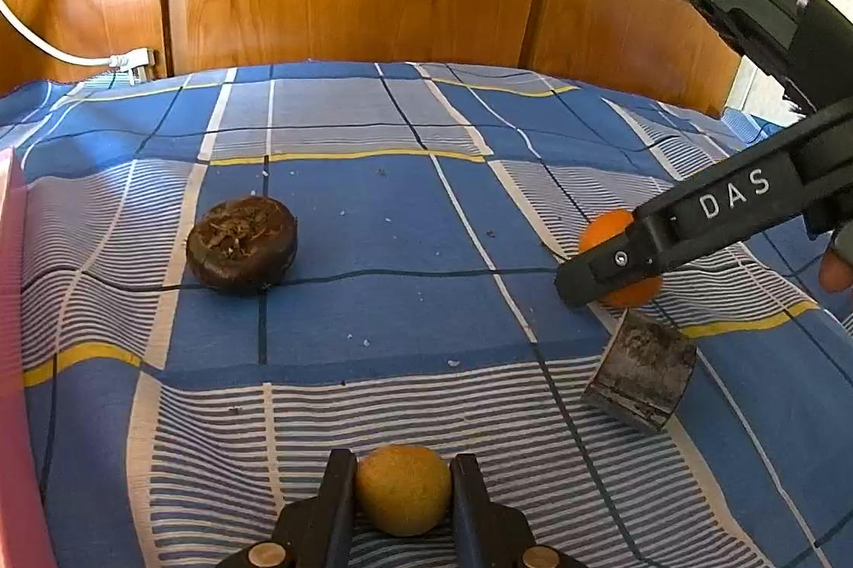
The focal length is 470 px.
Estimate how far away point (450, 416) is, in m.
0.144
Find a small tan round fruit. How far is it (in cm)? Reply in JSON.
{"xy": [404, 485], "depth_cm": 10.6}
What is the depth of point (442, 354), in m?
0.161
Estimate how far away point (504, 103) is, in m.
0.358
